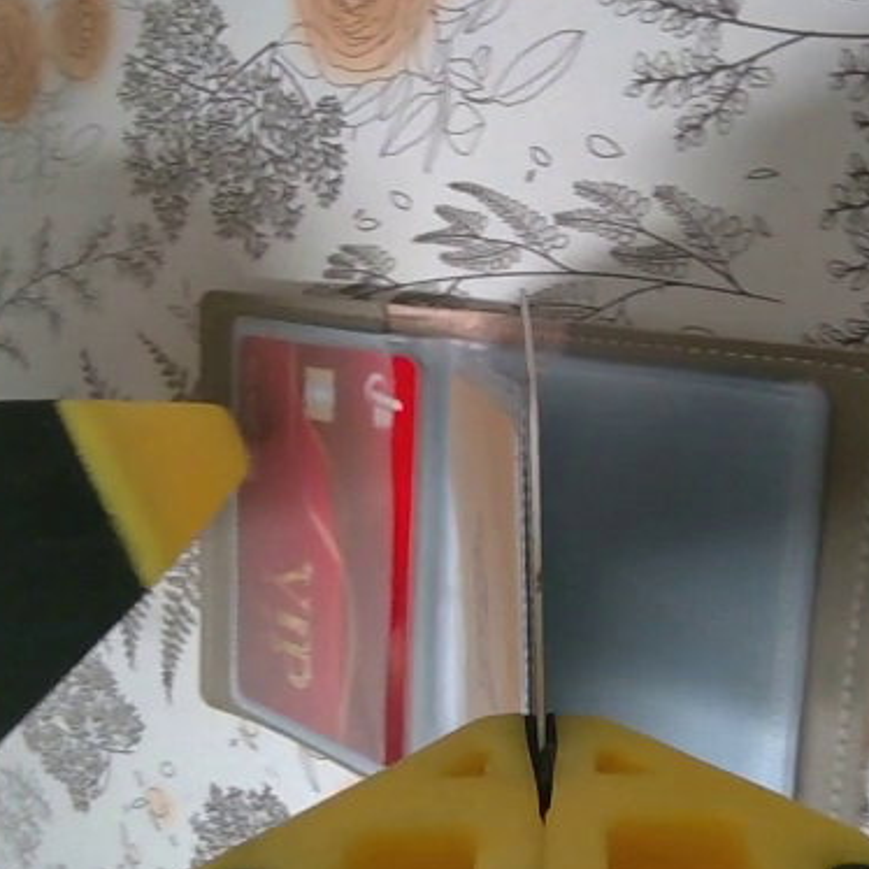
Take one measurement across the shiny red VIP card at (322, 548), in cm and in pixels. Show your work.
Physical size ~ 8.6 cm
Edge pixels: (316, 735), (329, 345)
Size in the image = sqrt((329 - 316)**2 + (735 - 345)**2) = 390 px
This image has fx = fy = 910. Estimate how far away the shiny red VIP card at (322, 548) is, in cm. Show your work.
Depth = focal length * physical size / size in the image = 910 * 8.6 / 390 = 20.1 cm
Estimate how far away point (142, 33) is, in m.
0.227
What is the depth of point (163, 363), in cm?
23.7
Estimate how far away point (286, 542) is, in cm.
19.9
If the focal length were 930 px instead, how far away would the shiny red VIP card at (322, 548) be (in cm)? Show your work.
Depth = focal length * physical size / size in the image = 930 * 8.6 / 390 = 20.5 cm
